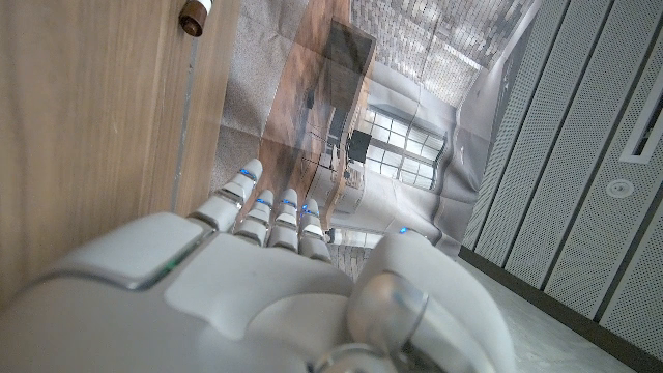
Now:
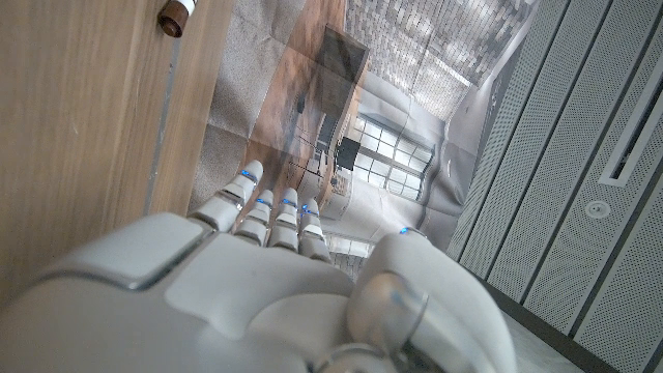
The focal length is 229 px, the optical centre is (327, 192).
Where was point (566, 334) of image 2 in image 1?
[591, 318]
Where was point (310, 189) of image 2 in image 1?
[323, 183]
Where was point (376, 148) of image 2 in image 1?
[387, 139]
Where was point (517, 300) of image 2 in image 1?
[537, 286]
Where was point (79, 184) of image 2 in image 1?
[119, 183]
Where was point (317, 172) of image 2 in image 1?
[330, 166]
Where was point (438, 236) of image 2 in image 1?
[454, 225]
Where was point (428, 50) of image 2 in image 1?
[435, 35]
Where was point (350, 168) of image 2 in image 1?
[362, 160]
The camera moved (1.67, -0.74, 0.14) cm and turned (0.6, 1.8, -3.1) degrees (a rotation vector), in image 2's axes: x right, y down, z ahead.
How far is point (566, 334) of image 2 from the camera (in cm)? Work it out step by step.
Match in image 1: (591, 318)
Lens distortion: small, but non-square pixels can throw off triangulation
Estimated depth ≈ 101.0 cm
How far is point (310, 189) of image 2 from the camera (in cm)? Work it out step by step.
Match in image 1: (323, 183)
Lens distortion: small
With the camera's turn undone = (323, 183) rotated by (-0.6, -1.8, 3.1) degrees = (316, 185)
Shift in x = 316 - 310 = 6 px, too small to triangulate
Estimated depth ≈ 59.0 cm
